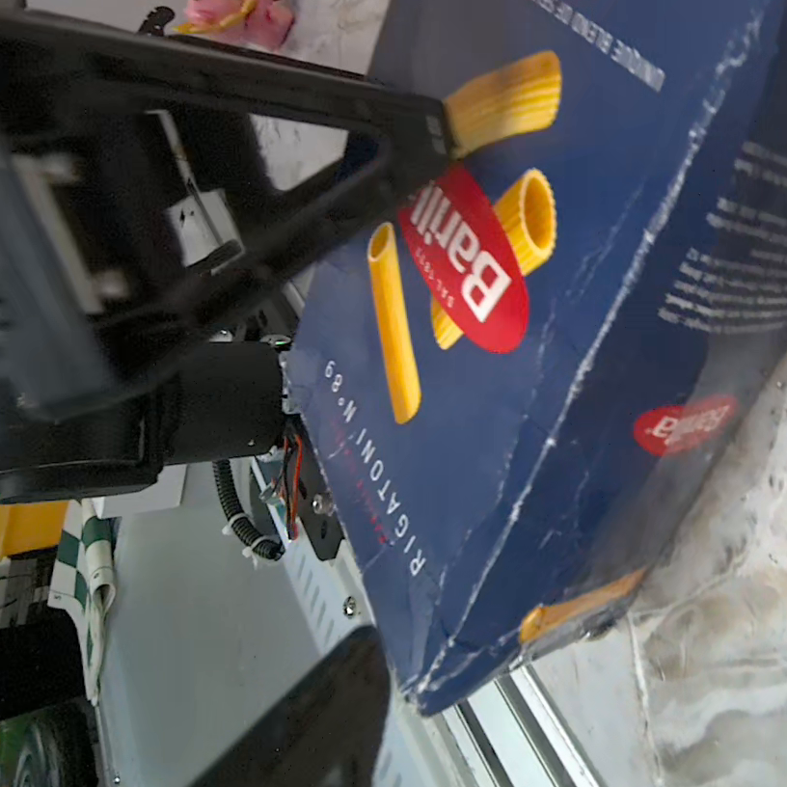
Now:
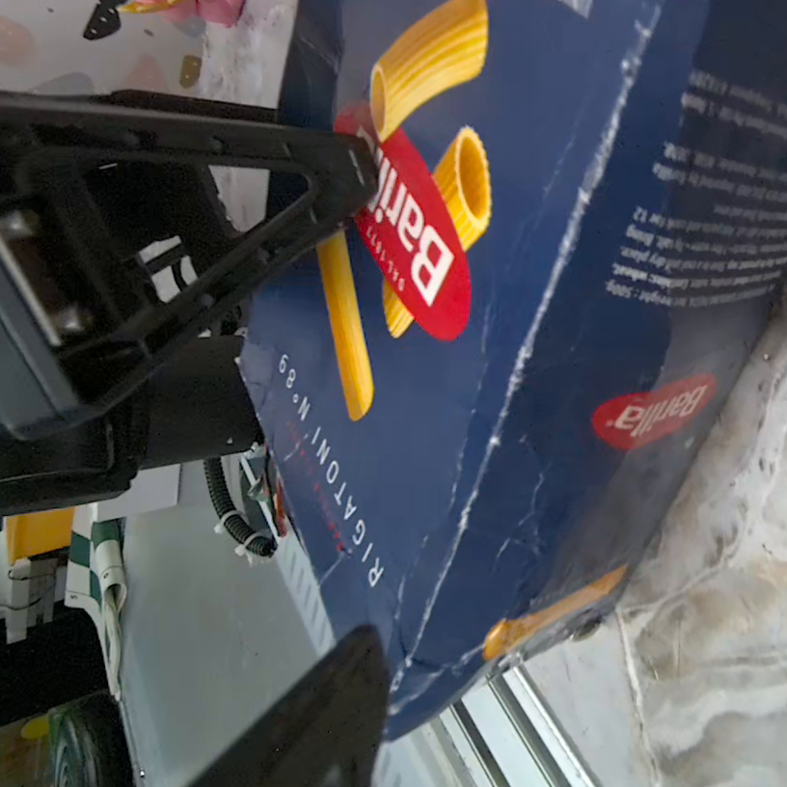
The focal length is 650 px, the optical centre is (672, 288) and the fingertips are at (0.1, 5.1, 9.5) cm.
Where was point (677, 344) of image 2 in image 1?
[710, 366]
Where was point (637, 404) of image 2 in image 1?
[672, 415]
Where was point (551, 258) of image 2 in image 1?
[615, 287]
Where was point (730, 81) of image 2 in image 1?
[773, 150]
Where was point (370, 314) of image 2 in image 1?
[419, 327]
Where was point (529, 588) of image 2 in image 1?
[564, 577]
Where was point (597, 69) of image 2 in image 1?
[666, 134]
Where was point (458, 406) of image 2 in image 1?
[509, 411]
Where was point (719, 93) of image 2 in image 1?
[764, 159]
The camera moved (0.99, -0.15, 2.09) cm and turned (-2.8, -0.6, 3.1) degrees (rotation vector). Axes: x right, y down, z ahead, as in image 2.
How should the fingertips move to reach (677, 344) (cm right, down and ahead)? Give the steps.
In image 1: (710, 366)
Lens distortion: small
Corrected for the turn = (710, 366) rotated by (2.8, 0.6, -3.1) degrees = (720, 332)
Parallax in x = 720 - 677 = 43 px
Pixels from centre = 720 - 672 = 48 px
Depth = (focal length · move right - pixels from centre · move ahead) / parallax = (650 · 0.99 - 48 · 2.09) / 43 = (643.5 - 100.32) / 43 = 543.18 / 43 = 12.6 cm
Right of the camera = (x - centre x) · depth / focal length = (677 - 672) · 12.6 / 650 = 0.1 cm
Down from the camera = (y - centre y) · depth / focal length = (344 - 288) · 12.6 / 650 = 1.1 cm
Offset = (right, down, depth) - fingertips = (0.1, 1.1, 12.6) - (0.1, 5.1, 9.5) = (0.0, -4.0, 3.1) cm
Between the fingers? no
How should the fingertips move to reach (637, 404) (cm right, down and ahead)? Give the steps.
In image 1: (672, 415)
Lens distortion: small
Corrected for the turn = (672, 415) rotated by (2.8, 0.6, -3.1) degrees = (685, 382)
Parallax in x = 685 - 637 = 48 px
Pixels from centre = 685 - 672 = 13 px
Depth = (focal length · move right - pixels from centre · move ahead) / parallax = (650 · 0.99 - 13 · 2.09) / 48 = (643.5 - 27.17) / 48 = 616.33 / 48 = 12.8 cm
Right of the camera = (x - centre x) · depth / focal length = (637 - 672) · 12.8 / 650 = -0.7 cm
Down from the camera = (y - centre y) · depth / focal length = (404 - 288) · 12.8 / 650 = 2.3 cm
Offset = (right, down, depth) - fingertips = (-0.7, 2.3, 12.8) - (0.1, 5.1, 9.5) = (-0.8, -2.8, 3.3) cm
Between the fingers? no
